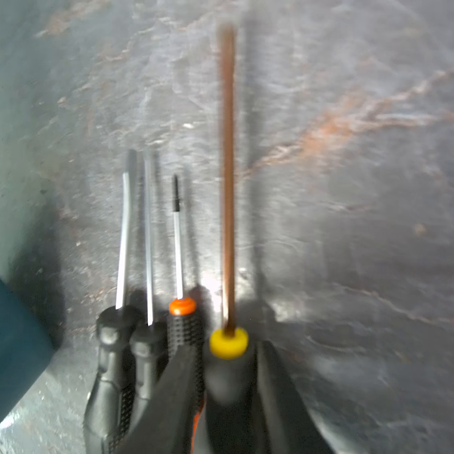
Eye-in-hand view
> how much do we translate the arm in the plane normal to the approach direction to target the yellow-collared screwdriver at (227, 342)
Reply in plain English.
You point straight at the yellow-collared screwdriver at (227, 342) after moving 0.1 centimetres right and 1.7 centimetres up.
